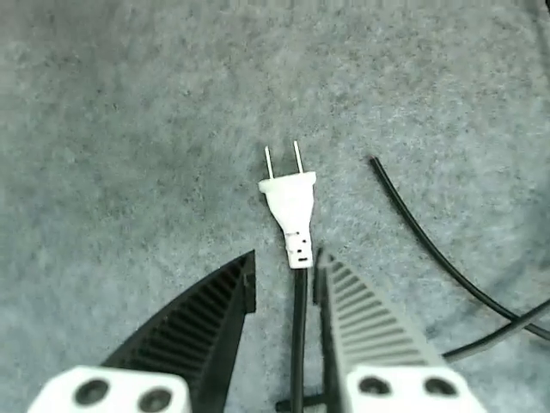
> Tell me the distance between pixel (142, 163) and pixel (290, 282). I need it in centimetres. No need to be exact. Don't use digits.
Eight centimetres
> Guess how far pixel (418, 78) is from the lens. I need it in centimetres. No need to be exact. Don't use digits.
Sixteen centimetres
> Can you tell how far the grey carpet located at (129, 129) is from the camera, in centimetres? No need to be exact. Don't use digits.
Seventeen centimetres
